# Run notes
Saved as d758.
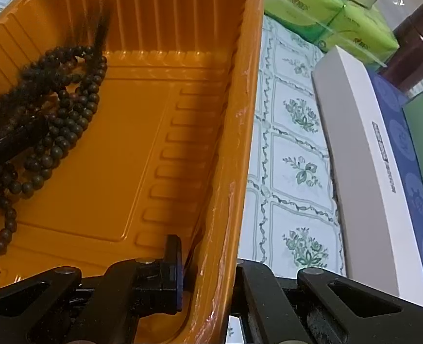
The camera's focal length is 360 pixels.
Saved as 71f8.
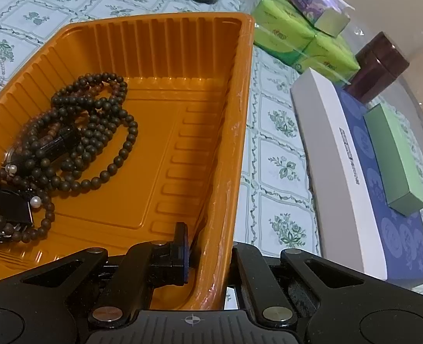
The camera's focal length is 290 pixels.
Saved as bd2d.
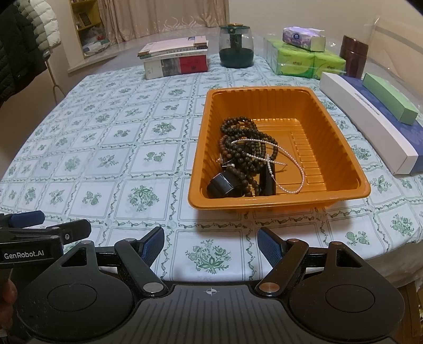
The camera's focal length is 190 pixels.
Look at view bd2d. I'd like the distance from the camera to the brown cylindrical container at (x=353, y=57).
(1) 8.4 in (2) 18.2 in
(2)
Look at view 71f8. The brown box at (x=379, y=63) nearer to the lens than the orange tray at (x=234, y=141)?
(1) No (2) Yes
(1)
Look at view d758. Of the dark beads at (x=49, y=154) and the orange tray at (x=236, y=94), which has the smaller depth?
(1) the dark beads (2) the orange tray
(2)
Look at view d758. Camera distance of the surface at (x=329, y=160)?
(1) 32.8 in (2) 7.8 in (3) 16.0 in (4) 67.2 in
(3)
